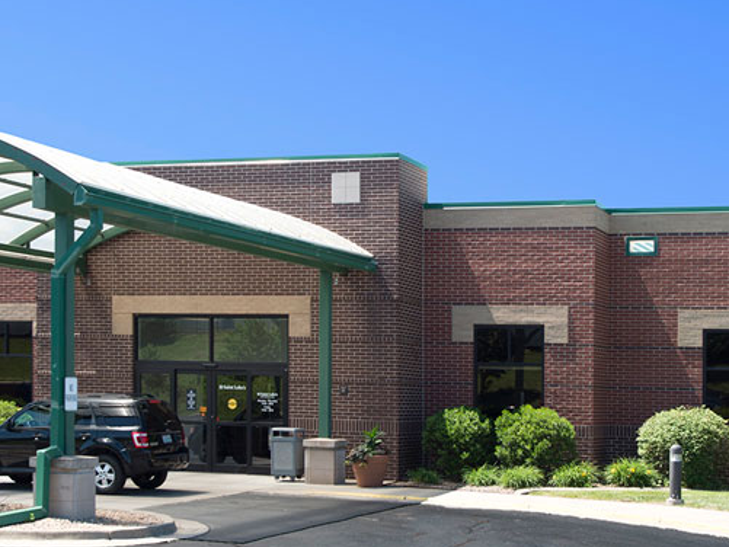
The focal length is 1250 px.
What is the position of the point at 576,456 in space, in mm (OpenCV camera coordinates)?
(3827, 3289, 22249)

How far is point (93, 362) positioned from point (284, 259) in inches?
198

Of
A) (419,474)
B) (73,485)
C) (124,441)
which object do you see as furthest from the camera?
(419,474)

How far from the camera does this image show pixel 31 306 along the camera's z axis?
27.5 metres

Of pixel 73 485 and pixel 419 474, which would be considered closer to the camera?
pixel 73 485

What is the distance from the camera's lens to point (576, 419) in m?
22.4

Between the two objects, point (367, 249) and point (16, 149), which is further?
point (367, 249)

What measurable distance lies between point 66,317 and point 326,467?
7515 millimetres

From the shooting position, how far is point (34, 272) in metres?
26.8

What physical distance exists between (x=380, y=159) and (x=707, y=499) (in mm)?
8368

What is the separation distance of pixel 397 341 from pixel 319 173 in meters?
3.49

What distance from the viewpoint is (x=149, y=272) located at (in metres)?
23.9

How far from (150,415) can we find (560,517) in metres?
6.41

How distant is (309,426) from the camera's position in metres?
22.6

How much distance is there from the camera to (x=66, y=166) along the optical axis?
1571 cm

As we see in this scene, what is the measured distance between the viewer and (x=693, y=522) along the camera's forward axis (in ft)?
53.8

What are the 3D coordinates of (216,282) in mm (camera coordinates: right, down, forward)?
(-2777, 182, 23490)

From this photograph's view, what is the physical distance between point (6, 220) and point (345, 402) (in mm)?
6750

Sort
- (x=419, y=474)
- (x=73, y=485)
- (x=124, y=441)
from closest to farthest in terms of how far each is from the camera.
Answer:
(x=73, y=485) → (x=124, y=441) → (x=419, y=474)

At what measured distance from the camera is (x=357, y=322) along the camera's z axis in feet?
73.9

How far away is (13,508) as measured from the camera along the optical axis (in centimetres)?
1557

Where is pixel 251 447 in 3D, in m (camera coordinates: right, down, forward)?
(-2.09, 3.21, 22.99)

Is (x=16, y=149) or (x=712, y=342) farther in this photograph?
(x=712, y=342)
